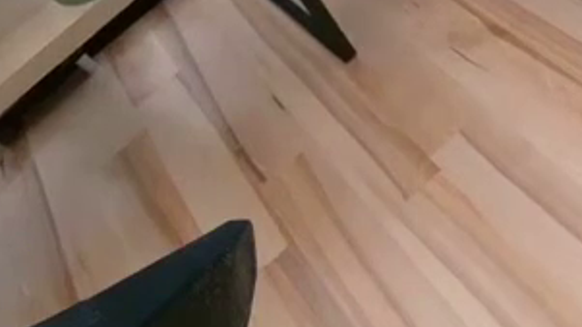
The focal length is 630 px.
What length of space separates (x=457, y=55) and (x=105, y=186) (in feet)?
0.904

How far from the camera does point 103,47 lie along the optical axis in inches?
23.55

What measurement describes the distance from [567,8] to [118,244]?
13.20 inches

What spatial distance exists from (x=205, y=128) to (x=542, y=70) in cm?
24.2

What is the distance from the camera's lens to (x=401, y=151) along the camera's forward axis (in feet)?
1.238

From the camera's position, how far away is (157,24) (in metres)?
0.579

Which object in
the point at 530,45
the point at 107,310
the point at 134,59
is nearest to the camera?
the point at 107,310

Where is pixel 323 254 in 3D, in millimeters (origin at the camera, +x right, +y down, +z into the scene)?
(20, 52, 368)

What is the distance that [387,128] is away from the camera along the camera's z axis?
1.284 feet

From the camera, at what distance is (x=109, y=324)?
0.073 metres

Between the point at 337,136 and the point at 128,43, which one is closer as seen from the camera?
the point at 337,136

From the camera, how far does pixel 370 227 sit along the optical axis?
36.1 cm

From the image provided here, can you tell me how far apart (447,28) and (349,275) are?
178 millimetres

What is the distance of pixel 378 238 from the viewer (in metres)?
0.355

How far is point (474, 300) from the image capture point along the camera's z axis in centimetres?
30.8

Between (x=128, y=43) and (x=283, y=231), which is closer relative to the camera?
(x=283, y=231)

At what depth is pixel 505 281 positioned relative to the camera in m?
0.305

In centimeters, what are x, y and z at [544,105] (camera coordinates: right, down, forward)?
(14.5, -3.3, 34.2)

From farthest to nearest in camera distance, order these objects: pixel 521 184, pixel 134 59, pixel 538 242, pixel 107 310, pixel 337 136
pixel 134 59 > pixel 337 136 > pixel 521 184 > pixel 538 242 > pixel 107 310

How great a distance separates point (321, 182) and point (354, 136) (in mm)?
37

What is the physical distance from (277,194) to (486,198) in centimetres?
13.7

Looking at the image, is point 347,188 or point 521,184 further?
point 347,188

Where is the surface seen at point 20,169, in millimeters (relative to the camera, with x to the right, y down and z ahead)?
(-218, 4, 561)
